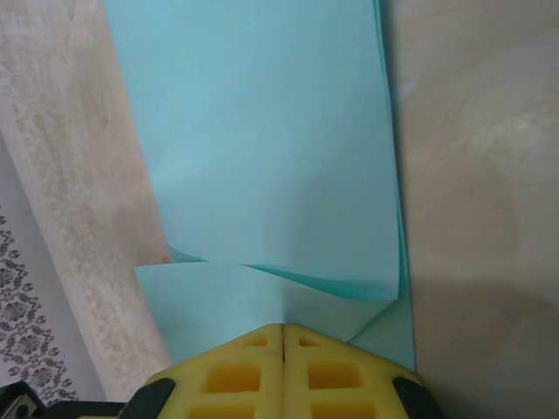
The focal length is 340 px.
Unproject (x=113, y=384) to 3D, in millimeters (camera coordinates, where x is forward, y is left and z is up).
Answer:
(444, 217, -224)

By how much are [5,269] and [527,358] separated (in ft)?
2.251

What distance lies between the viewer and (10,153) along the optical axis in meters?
0.511

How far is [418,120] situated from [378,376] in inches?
1.83

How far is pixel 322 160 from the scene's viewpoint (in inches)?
2.62

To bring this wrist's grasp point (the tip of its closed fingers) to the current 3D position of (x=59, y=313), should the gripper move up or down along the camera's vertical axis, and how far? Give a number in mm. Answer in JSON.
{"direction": "down", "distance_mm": 135}

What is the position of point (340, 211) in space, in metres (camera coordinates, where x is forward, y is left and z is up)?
(0.067, -0.012, 0.000)

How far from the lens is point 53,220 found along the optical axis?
38.2 centimetres

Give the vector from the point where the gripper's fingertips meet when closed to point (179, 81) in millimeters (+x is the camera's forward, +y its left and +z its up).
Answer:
(2, 29, 72)

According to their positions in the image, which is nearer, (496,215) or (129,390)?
(496,215)

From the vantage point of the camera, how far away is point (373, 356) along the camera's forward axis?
0.071 metres

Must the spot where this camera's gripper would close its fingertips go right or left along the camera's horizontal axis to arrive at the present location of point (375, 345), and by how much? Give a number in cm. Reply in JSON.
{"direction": "right", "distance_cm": 1.9}

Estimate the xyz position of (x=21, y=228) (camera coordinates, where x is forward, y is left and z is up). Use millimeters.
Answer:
(557, 423, -25)

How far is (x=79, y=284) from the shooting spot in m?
0.383

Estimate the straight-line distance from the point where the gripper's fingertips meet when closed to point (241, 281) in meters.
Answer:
0.021

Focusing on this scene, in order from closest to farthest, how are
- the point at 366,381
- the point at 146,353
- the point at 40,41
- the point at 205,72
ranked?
the point at 366,381
the point at 205,72
the point at 40,41
the point at 146,353

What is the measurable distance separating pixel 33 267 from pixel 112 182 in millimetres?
516

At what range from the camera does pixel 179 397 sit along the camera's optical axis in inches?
2.30

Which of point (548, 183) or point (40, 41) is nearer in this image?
point (548, 183)

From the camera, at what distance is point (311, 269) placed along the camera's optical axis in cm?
7.9

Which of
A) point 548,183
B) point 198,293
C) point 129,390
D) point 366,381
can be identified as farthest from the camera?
point 129,390

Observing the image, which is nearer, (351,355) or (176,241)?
(351,355)

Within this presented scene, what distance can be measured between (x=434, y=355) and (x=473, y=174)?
0.112 ft

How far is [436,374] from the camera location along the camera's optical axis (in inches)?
2.45

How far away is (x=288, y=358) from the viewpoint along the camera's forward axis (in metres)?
0.071

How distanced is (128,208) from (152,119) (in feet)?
0.216

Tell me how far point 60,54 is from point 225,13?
145 millimetres
